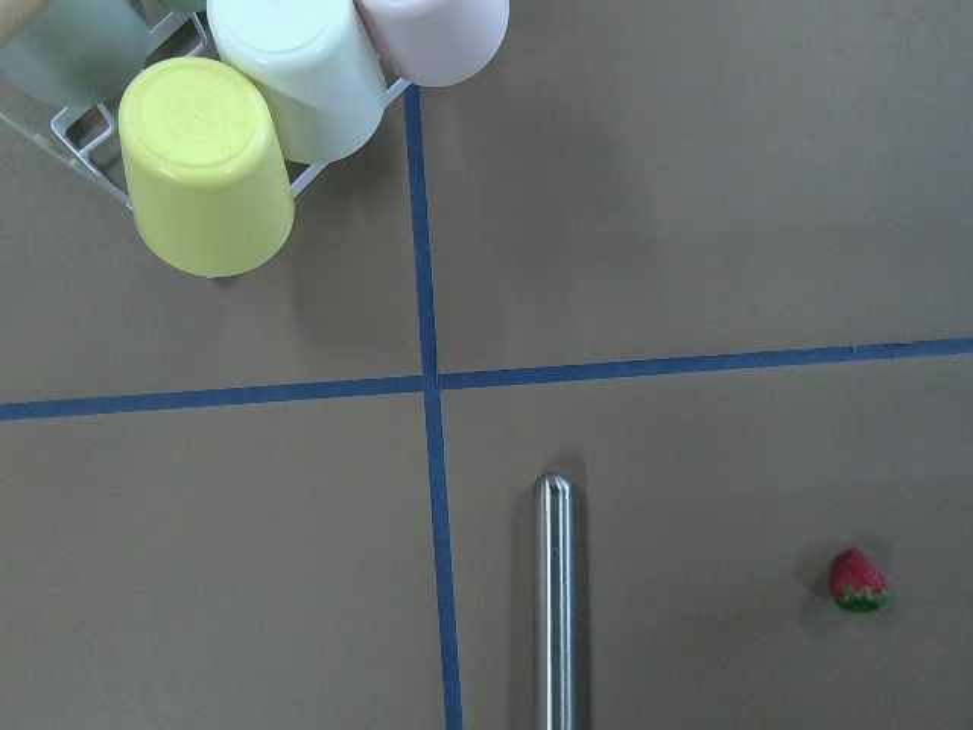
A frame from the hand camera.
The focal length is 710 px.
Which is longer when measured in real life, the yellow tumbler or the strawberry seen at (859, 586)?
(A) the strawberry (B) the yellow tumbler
(B) the yellow tumbler
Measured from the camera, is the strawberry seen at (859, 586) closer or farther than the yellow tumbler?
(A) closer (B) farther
(B) farther
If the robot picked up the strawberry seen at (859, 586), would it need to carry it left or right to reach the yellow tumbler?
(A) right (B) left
(B) left
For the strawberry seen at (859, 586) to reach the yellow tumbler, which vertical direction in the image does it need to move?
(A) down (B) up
(B) up
